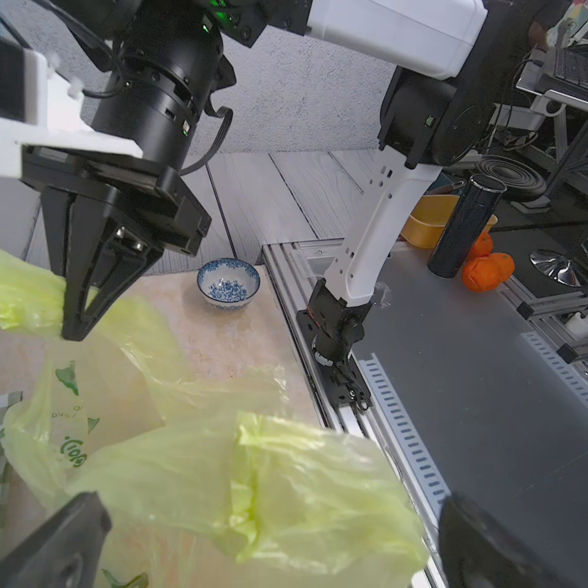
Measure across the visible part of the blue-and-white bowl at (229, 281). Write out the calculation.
True span ≈ 11.9 cm
Edge pixels: (197, 284), (260, 284)
Span in the image = 260 - 197 = 63 px
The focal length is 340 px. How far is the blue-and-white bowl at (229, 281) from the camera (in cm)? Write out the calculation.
Distance = focal length × true span / span in the image = 340 × 11.9 / 63 = 64.2 cm
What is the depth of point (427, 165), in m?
0.357
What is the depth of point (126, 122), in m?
0.197
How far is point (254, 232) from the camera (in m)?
0.789
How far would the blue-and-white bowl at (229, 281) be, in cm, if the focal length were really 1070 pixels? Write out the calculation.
Distance = focal length × true span / span in the image = 1070 × 11.9 / 63 = 202.1 cm
